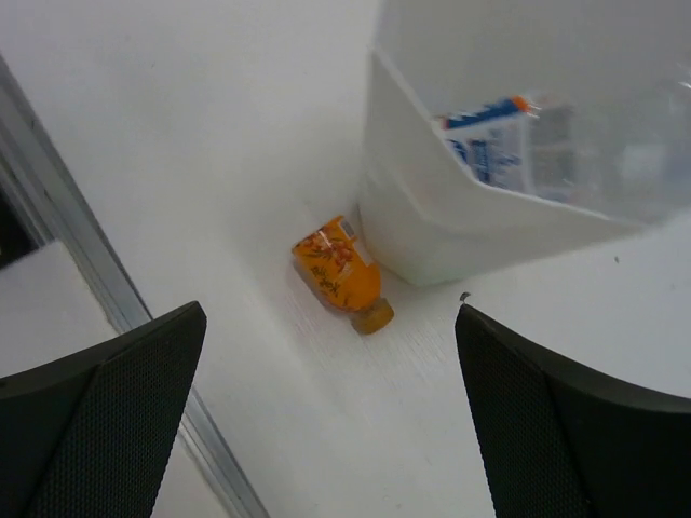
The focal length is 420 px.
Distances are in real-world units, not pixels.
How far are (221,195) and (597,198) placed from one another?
0.363 m

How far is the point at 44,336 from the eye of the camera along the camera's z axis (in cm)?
41.8

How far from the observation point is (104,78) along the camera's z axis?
49.5cm

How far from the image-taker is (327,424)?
425 mm

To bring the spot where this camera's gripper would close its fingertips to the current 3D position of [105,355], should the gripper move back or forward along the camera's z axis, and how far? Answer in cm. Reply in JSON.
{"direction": "back", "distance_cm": 5.2}

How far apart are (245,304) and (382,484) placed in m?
0.227

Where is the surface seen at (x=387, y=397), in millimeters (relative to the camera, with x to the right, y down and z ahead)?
(42, 136, 435)

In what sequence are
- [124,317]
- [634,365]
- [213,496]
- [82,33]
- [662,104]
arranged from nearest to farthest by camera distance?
[662,104] < [213,496] < [124,317] < [634,365] < [82,33]

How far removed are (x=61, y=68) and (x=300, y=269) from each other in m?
0.375

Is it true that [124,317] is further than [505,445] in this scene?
Yes

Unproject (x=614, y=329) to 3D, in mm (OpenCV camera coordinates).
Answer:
(303, 72, 472)

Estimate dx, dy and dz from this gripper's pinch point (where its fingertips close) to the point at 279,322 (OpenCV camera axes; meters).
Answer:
(-0.064, 0.043, 0.295)

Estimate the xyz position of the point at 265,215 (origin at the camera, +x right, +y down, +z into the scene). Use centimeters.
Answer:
(-9.0, -5.6, 47.1)

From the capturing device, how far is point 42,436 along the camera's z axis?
0.074m

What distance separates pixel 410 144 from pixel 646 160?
0.577 feet

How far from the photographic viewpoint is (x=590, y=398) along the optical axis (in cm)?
7.0

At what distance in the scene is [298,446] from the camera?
418 millimetres

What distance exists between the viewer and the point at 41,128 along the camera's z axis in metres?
0.479

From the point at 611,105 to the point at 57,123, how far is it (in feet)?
1.811

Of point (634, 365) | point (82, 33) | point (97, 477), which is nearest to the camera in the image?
point (97, 477)

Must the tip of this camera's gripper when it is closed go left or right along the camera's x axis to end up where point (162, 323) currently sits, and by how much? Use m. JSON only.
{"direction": "left", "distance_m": 0.047}

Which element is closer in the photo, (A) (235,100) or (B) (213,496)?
(B) (213,496)

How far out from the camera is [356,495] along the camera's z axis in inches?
16.19

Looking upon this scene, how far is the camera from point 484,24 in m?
0.296

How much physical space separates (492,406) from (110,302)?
430 millimetres

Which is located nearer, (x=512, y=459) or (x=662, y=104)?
(x=512, y=459)

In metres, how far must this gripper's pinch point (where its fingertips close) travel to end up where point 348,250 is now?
0.253
